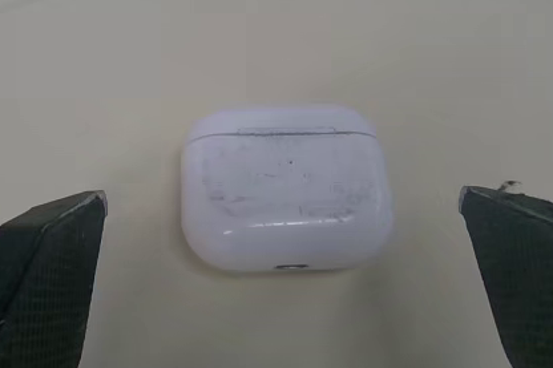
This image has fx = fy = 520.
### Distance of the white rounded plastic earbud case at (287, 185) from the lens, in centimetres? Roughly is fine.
Roughly 12 centimetres.

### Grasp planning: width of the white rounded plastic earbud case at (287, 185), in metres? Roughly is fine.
Somewhere near 0.05 metres.

